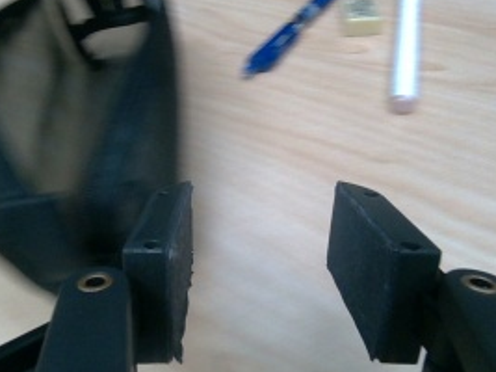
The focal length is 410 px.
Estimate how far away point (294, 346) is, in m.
0.156
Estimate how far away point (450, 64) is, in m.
0.257
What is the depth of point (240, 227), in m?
0.194
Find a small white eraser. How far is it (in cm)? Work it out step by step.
Position in the image: (361, 15)
Endpoints: (342, 17), (379, 17)
Apparent span = 379 - 342 = 37 px
Real span ≈ 2.5 cm
Distance = focal length × real span / apparent span = 410 × 2.5 / 37 = 27.7 cm
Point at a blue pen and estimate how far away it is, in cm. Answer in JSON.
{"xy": [264, 56], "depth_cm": 26.8}
